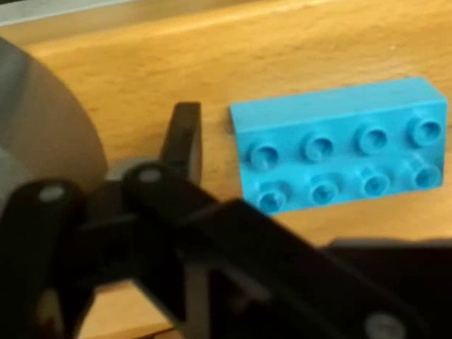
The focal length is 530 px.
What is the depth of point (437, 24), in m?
0.168
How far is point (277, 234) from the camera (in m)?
0.088
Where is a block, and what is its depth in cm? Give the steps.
Position in the image: (343, 147)
Endpoints: (238, 161), (446, 130)
Size in the image = √((446 - 238)² + (161 - 130)²) = 210 px
Actual size ≈ 6.3 cm
Distance from the camera = focal length × actual size / size in the image = 530 × 6.3 / 210 = 15.9 cm
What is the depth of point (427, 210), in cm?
20.1
